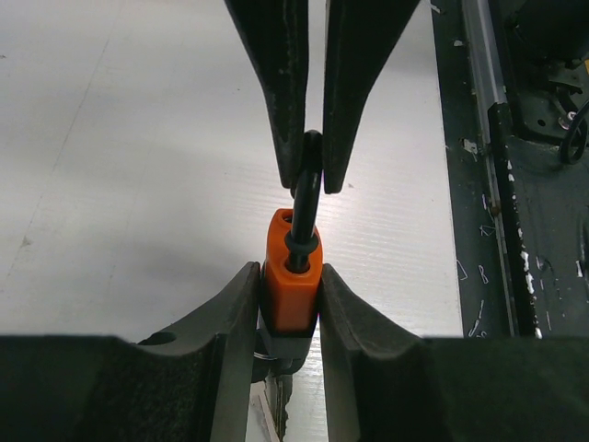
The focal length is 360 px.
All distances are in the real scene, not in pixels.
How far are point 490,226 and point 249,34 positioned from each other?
236 mm

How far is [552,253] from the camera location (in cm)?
22.6

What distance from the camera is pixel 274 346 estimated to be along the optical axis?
5.15 inches

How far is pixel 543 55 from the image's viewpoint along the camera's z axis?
0.911ft

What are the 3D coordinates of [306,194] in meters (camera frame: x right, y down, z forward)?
(0.003, -0.009, 0.102)

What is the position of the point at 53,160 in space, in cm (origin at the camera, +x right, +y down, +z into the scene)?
(-13.7, -3.7, 20.0)

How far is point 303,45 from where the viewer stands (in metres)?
0.068

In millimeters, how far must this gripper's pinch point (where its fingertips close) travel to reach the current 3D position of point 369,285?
69

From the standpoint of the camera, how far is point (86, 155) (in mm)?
204

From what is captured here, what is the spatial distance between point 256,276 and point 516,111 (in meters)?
0.247

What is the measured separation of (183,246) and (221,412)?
5.36 inches

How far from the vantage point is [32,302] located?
0.559 feet

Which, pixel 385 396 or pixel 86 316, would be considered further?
pixel 86 316

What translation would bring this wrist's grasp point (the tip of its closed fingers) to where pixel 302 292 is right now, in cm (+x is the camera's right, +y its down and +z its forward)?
(0.6, 0.3, -3.0)

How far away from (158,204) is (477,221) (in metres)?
0.209

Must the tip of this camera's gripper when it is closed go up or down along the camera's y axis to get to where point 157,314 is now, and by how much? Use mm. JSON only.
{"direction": "down", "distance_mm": 25}

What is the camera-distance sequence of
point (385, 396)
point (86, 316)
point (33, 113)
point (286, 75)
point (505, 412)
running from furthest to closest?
point (33, 113), point (86, 316), point (286, 75), point (385, 396), point (505, 412)

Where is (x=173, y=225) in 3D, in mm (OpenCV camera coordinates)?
(-68, -1, 196)

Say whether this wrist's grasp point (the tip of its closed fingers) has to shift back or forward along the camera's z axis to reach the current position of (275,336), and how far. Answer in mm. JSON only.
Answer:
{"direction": "back", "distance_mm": 21}

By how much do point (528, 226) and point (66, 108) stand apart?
0.300m

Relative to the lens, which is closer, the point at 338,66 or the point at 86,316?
the point at 338,66

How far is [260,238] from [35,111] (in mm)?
155

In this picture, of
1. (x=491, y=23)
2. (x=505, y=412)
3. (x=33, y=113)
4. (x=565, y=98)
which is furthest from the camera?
(x=491, y=23)

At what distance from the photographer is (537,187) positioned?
0.244 m

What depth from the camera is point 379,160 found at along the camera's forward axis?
23.5 centimetres

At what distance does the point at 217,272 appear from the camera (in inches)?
7.47

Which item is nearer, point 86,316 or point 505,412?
point 505,412
